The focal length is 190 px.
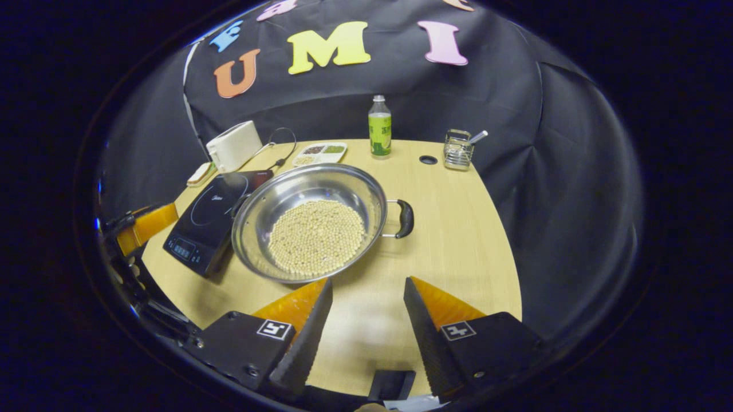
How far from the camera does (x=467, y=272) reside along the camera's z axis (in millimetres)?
260

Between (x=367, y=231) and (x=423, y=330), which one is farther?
(x=367, y=231)

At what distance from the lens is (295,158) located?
54.9cm

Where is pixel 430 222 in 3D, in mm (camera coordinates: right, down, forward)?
(123, 25, 347)

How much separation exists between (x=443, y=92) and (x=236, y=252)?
2.801 ft

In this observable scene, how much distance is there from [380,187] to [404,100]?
555 millimetres

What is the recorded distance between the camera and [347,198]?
374 mm

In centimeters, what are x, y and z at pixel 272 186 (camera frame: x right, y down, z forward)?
(-20.5, -6.0, 35.3)

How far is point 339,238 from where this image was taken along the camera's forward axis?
321 millimetres

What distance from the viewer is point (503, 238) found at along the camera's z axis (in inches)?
11.81

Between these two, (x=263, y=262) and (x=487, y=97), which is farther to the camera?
(x=487, y=97)

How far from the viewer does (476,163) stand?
29.08 inches

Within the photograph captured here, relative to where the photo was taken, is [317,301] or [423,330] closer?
[423,330]

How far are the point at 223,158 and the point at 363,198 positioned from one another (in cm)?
57.7

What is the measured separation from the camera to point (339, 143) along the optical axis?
24.17 inches

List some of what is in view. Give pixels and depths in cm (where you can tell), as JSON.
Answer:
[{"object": "shiny steel pot", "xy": [275, 200], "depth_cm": 35.8}, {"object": "black induction cooktop", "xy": [209, 220]}]

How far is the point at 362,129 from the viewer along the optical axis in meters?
0.727

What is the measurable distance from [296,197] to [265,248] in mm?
144
